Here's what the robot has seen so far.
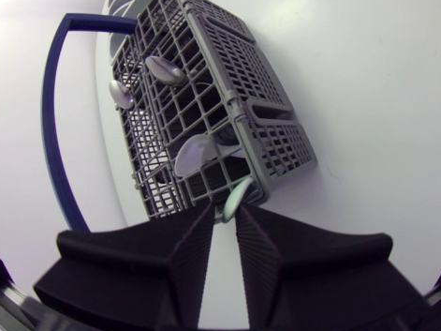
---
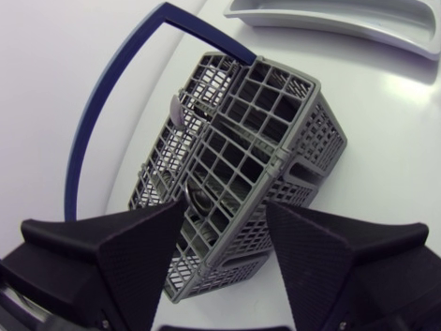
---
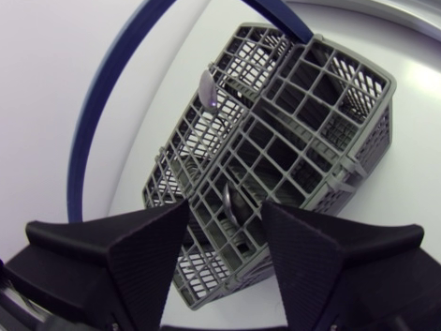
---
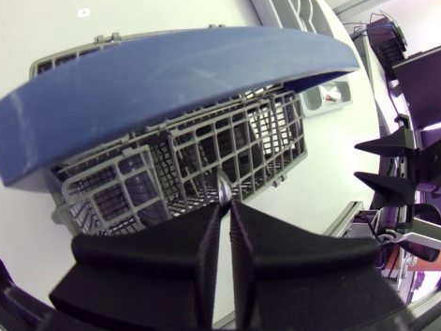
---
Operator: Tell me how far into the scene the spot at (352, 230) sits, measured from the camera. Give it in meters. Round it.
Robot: around 0.42 meters
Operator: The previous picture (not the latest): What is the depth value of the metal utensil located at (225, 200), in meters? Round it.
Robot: around 0.13 meters
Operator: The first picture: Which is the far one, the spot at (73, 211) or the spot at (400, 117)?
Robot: the spot at (400, 117)
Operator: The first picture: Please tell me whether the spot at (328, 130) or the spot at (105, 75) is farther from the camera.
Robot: the spot at (105, 75)
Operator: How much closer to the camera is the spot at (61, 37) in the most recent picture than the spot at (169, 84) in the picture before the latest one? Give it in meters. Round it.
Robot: 0.32 meters
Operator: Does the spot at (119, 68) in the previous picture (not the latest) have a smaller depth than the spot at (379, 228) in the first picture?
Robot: yes
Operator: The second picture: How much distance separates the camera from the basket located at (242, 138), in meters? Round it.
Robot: around 0.15 meters
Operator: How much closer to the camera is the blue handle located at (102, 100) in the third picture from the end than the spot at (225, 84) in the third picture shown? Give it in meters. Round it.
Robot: 0.05 meters
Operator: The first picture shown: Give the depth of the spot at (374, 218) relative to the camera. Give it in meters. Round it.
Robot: around 0.17 meters
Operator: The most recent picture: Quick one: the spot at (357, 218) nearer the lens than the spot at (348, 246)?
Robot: no
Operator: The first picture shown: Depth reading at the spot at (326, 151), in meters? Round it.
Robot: around 0.20 meters
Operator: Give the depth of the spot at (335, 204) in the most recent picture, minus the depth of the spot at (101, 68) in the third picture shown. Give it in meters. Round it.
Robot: 0.38 meters
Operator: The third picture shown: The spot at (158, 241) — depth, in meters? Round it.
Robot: around 0.07 meters
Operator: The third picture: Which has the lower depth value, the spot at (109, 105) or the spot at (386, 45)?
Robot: the spot at (386, 45)
